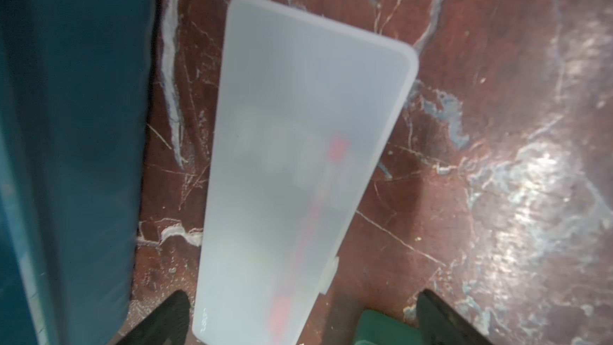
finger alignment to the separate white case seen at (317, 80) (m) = right: 0.006 / up: 0.073
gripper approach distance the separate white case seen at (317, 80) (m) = 0.048
